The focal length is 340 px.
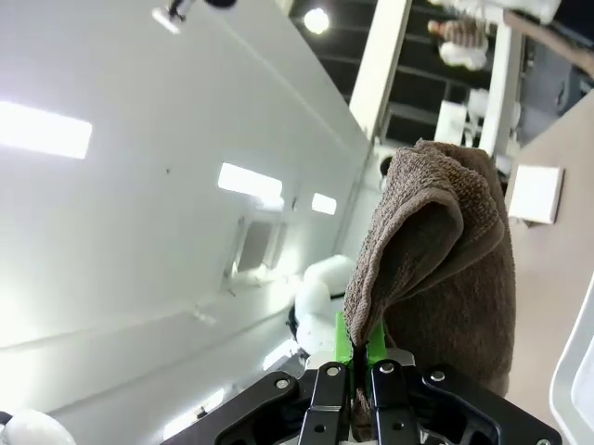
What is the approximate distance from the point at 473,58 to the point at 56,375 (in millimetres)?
6078

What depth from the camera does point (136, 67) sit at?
62.46 inches

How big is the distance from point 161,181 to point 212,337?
5.534 ft

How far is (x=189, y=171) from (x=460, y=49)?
4475 mm

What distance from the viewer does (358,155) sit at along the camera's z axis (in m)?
5.667

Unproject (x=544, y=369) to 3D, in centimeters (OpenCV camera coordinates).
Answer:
(34.2, 18.6, 34.1)

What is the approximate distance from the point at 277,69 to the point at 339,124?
6.256ft

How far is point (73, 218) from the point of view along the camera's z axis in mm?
1529

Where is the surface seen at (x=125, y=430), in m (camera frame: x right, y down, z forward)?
(-1.335, 1.594, 2.168)

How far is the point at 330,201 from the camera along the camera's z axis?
503.9 centimetres

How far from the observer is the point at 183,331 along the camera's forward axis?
8.685 ft

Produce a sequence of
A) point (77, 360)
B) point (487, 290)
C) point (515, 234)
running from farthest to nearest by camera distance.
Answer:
point (77, 360)
point (515, 234)
point (487, 290)

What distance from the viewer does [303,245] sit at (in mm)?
4497

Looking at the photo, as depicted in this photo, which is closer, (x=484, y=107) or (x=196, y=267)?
(x=196, y=267)

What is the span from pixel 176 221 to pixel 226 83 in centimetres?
106.7

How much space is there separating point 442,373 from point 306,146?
151.24 inches

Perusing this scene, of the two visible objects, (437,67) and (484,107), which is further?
(437,67)

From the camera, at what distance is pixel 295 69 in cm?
307.5

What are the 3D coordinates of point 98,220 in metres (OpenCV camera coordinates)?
(-1.077, -0.069, 1.686)

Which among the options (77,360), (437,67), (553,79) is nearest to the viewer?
(77,360)

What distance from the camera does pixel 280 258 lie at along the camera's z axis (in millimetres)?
4005

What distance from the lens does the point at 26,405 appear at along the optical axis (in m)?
1.330

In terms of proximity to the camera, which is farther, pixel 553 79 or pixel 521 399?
pixel 553 79
